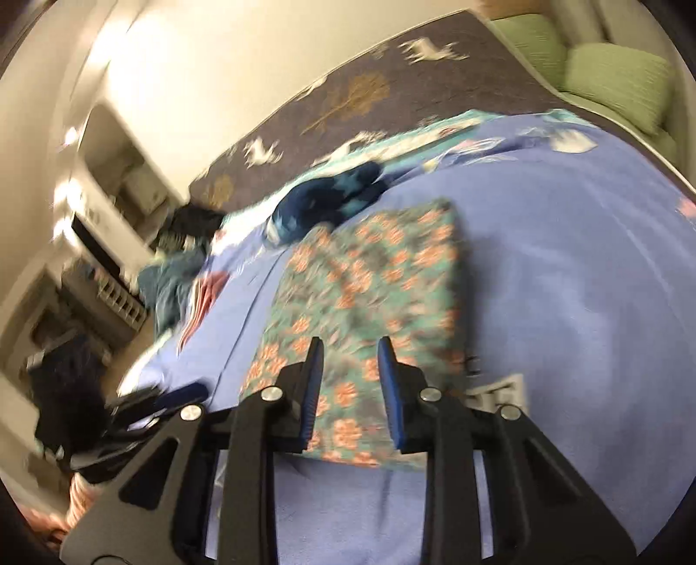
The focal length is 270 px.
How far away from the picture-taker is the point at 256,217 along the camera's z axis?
105.6 cm

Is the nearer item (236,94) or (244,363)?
(244,363)

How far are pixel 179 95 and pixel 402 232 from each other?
1878 mm

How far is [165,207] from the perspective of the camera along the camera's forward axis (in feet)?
11.015

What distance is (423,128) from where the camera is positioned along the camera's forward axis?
780 millimetres

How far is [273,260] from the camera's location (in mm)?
494

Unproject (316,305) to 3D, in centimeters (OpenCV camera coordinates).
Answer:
(-3.4, 3.2, 28.4)

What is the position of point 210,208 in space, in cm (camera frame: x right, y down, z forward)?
(-79.5, -38.7, 136.0)

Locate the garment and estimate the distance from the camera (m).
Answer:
(374, 278), 0.267 m

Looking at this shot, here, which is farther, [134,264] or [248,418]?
[134,264]

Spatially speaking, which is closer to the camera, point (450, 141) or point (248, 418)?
point (248, 418)

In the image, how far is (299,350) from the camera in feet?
0.807

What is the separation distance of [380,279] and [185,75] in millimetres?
1873

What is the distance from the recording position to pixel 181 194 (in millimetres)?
1720

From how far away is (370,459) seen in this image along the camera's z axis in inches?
5.45

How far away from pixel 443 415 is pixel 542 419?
108 millimetres

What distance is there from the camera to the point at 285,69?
41.65 inches

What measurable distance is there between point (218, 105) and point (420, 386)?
1.769m
